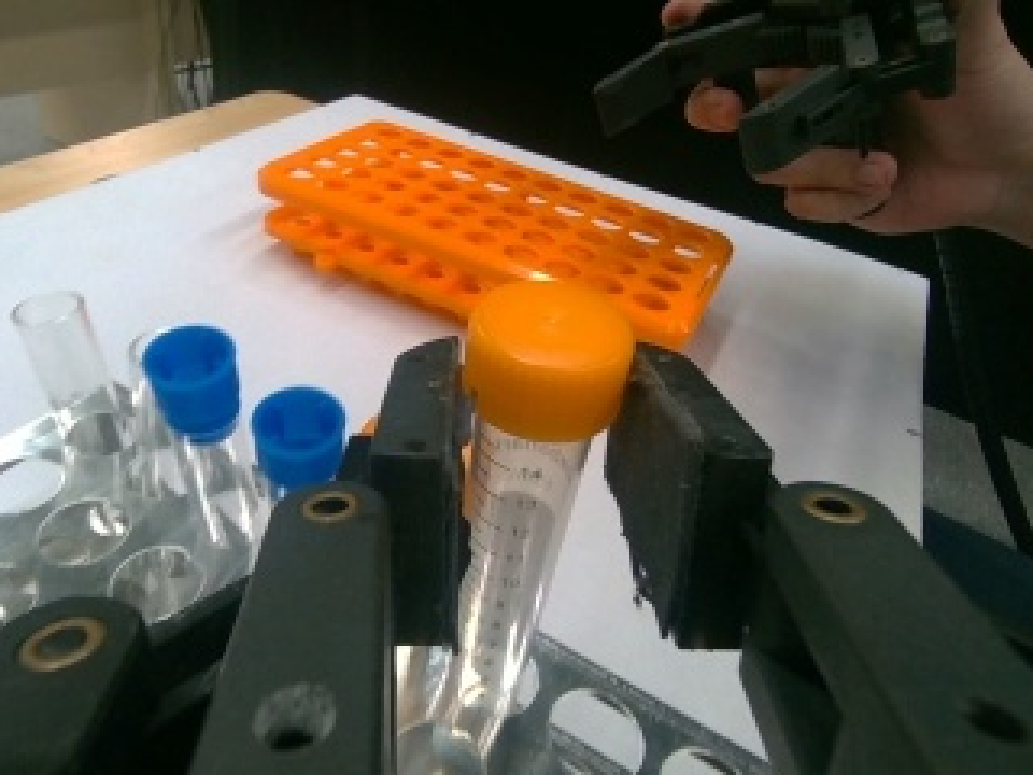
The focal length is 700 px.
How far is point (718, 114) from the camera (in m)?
0.331
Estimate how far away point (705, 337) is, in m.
0.393
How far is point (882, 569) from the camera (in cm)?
6.3
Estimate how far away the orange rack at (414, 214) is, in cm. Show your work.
True span ≈ 24.2 cm
Edges: (266, 166), (701, 311)
Apparent span = √((701 − 266)² + (311 − 166)²) = 459 px
Depth = focal length × true span / apparent span = 700 × 24.2 / 459 = 36.9 cm
